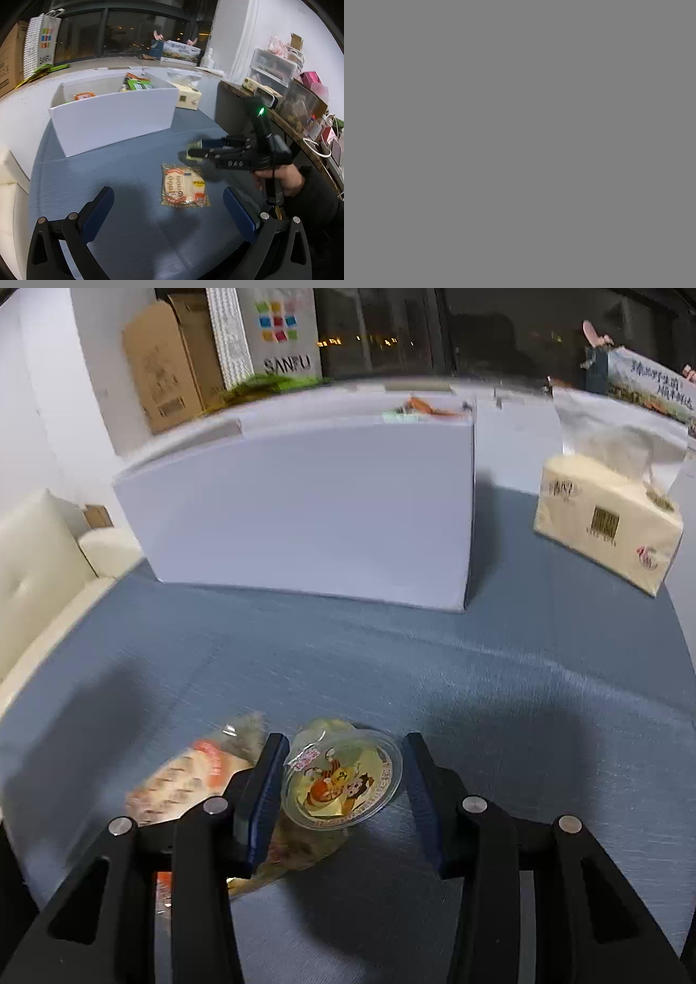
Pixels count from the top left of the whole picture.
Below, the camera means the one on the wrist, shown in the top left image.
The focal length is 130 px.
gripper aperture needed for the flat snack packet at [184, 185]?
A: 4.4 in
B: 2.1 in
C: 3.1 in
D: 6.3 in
C
